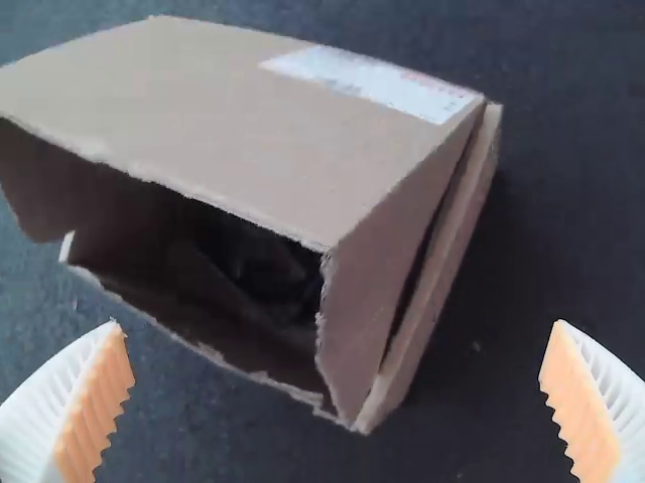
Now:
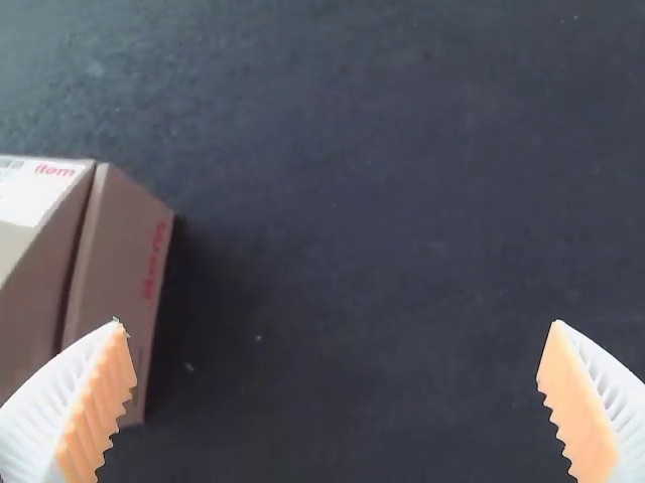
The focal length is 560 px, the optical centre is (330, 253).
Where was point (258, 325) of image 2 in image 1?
[556, 317]
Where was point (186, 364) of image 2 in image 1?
[474, 344]
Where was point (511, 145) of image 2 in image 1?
out of view
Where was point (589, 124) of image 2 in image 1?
out of view
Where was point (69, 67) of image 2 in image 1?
out of view
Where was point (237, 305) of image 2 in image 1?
[540, 292]
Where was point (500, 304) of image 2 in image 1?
out of view
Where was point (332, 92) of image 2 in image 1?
out of view
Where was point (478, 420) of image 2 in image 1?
out of view
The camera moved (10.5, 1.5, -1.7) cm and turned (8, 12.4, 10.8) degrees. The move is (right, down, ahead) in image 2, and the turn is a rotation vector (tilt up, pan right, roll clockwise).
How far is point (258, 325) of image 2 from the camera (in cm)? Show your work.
Match in image 1: (556, 317)
Lens distortion: too large to triangulate
Estimated depth ≈ 29.6 cm
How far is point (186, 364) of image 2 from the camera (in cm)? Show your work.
Match in image 1: (474, 344)
Lens distortion: too large to triangulate
Estimated depth ≈ 29.5 cm
